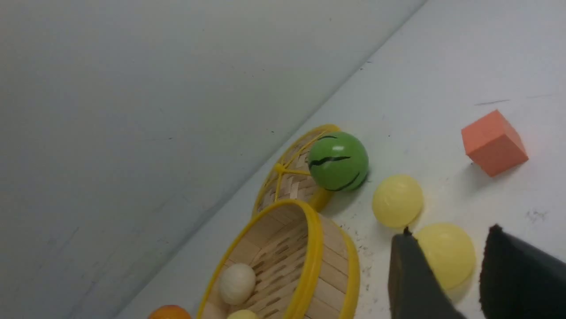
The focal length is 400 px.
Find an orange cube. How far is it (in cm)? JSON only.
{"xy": [494, 146], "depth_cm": 32.0}
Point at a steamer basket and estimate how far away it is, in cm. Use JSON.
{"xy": [297, 249], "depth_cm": 47.9}
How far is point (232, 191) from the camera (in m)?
0.878
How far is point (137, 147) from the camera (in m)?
0.799
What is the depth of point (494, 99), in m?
0.395
